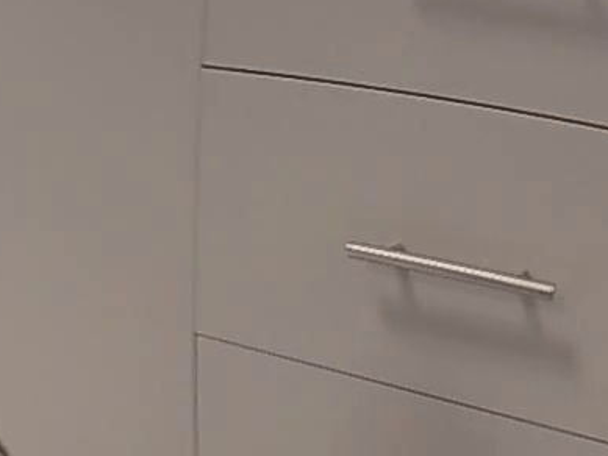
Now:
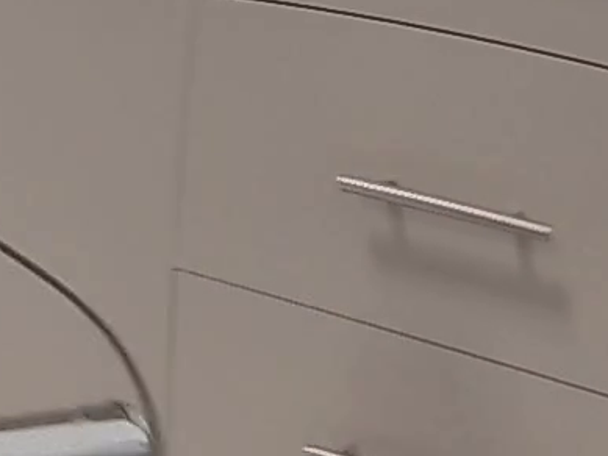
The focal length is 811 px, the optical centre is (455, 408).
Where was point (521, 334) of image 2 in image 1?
[532, 389]
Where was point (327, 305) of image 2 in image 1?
[343, 367]
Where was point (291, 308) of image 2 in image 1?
[308, 370]
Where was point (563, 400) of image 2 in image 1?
[576, 451]
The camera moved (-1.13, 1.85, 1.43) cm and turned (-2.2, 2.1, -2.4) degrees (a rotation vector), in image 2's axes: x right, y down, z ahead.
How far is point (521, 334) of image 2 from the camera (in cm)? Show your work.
Match in image 1: (532, 389)
Lens distortion: small
Without the rotation = (532, 389) rotated by (2.2, -2.1, 2.4) degrees = (504, 361)
Disparity in y = 361 - 334 = 27 px
Pixels from centre = 361 - 408 = -47 px
Depth = (focal length * move down - pixels from centre * move ahead) / disparity = (811 * 1.85 - (-47) * 1.43) / 27 = (1500.35 - (-67.21)) / 27 = 1567.56 / 27 = 58.1 cm
